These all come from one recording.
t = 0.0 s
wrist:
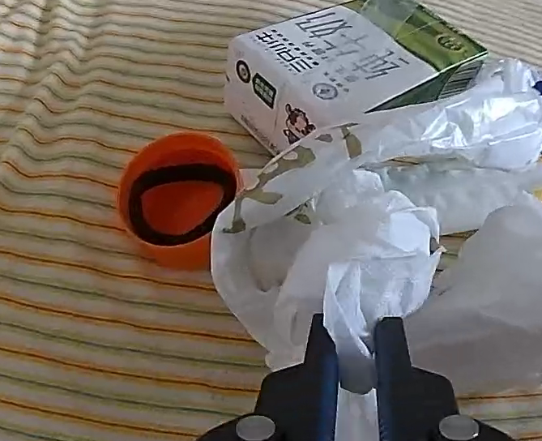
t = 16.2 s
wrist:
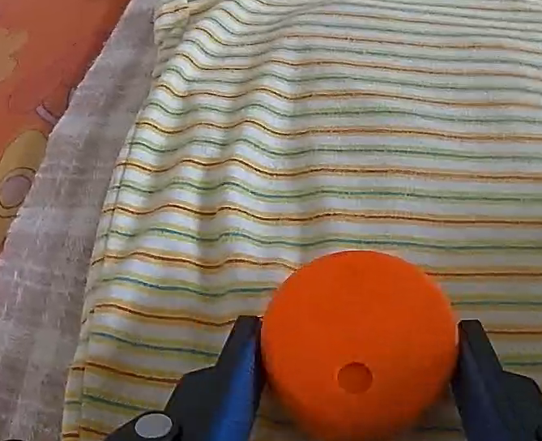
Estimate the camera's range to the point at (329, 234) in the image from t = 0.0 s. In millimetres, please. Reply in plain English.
The range from the camera to the point at (329, 234) in the image from t = 0.0 s is 121 millimetres.

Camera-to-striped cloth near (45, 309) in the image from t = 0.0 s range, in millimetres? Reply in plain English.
The camera's distance to the striped cloth near (45, 309) in the image from t = 0.0 s comes out to 166 millimetres.

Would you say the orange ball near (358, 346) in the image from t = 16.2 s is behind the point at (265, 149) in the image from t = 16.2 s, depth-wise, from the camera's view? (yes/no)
No.

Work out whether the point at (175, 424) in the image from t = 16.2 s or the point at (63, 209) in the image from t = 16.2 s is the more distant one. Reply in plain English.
Depth comparison of the point at (175, 424) in the image from t = 16.2 s and the point at (63, 209) in the image from t = 16.2 s: the farther is the point at (63, 209) in the image from t = 16.2 s.

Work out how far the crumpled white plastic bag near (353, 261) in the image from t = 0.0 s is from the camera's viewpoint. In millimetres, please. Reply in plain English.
The estimated depth of the crumpled white plastic bag near (353, 261) in the image from t = 0.0 s from the camera is 114 millimetres.

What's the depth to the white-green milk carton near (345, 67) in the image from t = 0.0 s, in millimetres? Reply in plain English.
The estimated depth of the white-green milk carton near (345, 67) in the image from t = 0.0 s from the camera is 186 millimetres.

